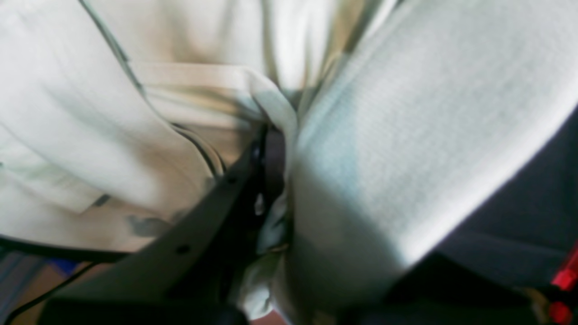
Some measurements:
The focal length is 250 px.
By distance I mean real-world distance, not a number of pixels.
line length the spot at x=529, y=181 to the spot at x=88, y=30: 262 millimeters
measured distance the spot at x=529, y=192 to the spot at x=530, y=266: 80 millimeters
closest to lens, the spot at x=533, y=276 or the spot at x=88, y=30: The spot at x=88, y=30
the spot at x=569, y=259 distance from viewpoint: 198 millimeters
